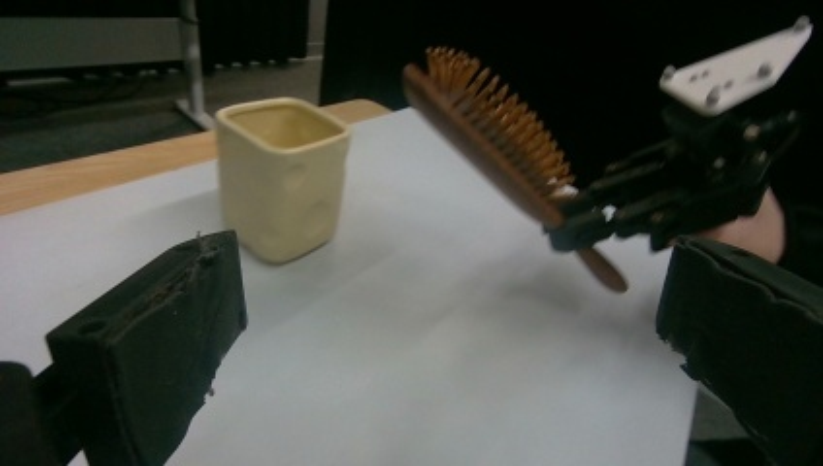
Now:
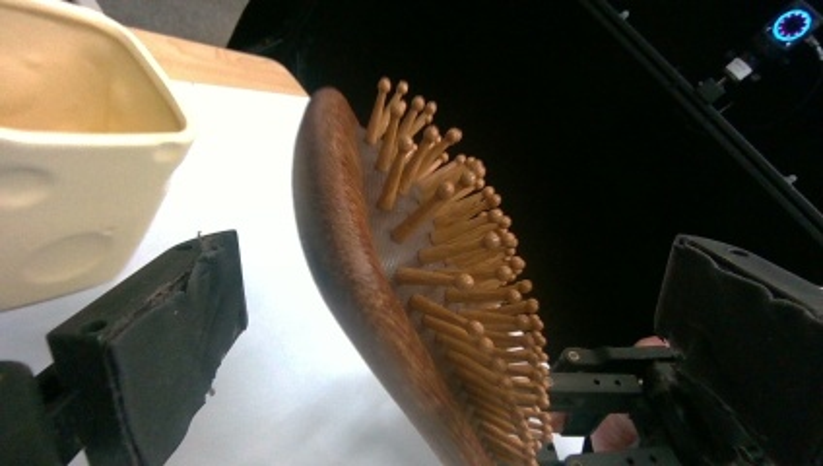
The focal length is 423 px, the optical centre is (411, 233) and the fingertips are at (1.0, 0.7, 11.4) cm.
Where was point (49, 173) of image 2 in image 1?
[304, 166]
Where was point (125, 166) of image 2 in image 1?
[328, 155]
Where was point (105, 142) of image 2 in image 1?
[319, 144]
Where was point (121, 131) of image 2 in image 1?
[321, 139]
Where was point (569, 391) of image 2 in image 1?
[611, 185]
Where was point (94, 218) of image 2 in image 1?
[320, 191]
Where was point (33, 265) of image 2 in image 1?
[304, 224]
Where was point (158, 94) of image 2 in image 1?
[324, 122]
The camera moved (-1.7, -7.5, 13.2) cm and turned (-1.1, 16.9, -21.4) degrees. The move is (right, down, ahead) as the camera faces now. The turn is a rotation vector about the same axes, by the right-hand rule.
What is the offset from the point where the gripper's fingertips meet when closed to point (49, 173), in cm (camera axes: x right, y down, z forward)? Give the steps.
Match in image 1: (304, 166)
Lens distortion: small
With the camera's turn undone = (304, 166) rotated by (1.1, -16.9, 21.4) degrees = (198, 86)
Shift in x = 198 - 49 = 149 px
Pixels from centre = 198 - 411 = -213 px
Depth = (focal length * move right - pixels from centre * move ahead) / shift = (423 * (-1.7) - (-213) * 13.2) / 149 = (-719.1 - (-2811.6)) / 149 = 2092.5 / 149 = 14.0 cm
Right of the camera = (x - centre x) * depth / focal length = (49 - 411) * 14.0 / 423 = -12.0 cm
Down from the camera = (y - centre y) * depth / focal length = (173 - 233) * 14.0 / 423 = -2.0 cm
Offset = (right, down, depth) - fingertips = (-12.0, -2.0, 14.0) - (1.0, 0.7, 11.4) = (-13.0, -2.7, 2.6) cm
Would the fingertips close on that exact spot? no
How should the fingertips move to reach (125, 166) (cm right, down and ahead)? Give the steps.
Match in image 1: (328, 155)
Lens distortion: small
With the camera's turn undone = (328, 155) rotated by (1.1, -16.9, 21.4) degrees = (230, 86)
Shift in x = 230 - 125 = 105 px
Pixels from centre = 230 - 411 = -181 px
Depth = (focal length * move right - pixels from centre * move ahead) / shift = (423 * (-1.7) - (-181) * 13.2) / 105 = (-719.1 - (-2389.2)) / 105 = 1670.1 / 105 = 15.9 cm
Right of the camera ≈ -10.9 cm
Down from the camera ≈ -2.6 cm
Offset = (right, down, depth) - fingertips = (-10.9, -2.6, 15.9) - (1.0, 0.7, 11.4) = (-11.9, -3.3, 4.5) cm
Would the fingertips close on that exact spot? no
